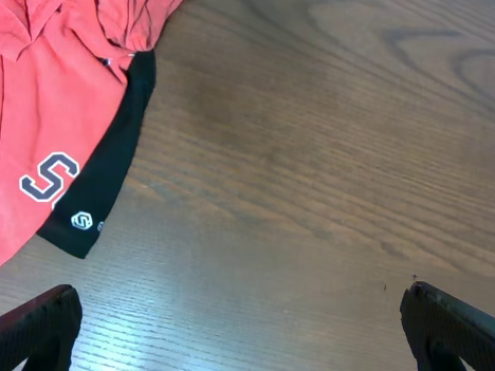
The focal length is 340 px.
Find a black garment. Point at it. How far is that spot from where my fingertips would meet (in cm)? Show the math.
Where the fingertips would meet: pixel (239, 302), depth: about 9.5 cm
Black garment: pixel (74, 223), depth: about 32.4 cm
Ahead = object depth - fingertip depth = 32.4 - 9.5 = 22.9 cm
Right of the fingertips: about -15.9 cm
Down from the fingertips: about 0.6 cm
Straight-line distance = sqrt(ahead^2 + right^2 + down^2) = sqrt(22.9^2 + (-15.9)^2 + 0.6^2) = 27.9 cm
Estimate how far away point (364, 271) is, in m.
0.378
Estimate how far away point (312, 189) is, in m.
0.376
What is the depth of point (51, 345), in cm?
8.2
